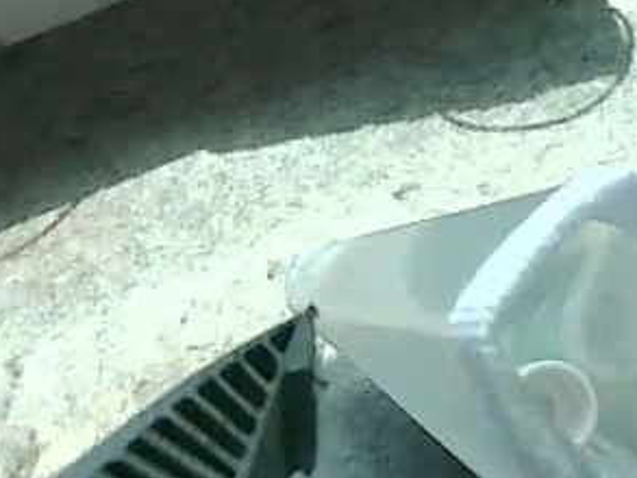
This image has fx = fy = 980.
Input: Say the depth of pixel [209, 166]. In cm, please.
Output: 41.8 centimetres.
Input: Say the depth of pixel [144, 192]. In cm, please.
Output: 41.9 centimetres.
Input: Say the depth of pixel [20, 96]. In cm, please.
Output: 46.7 centimetres.
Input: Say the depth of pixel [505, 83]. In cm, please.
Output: 40.8 centimetres.
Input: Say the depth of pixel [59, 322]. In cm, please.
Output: 39.1 centimetres.
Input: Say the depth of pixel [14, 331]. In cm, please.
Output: 39.3 centimetres.
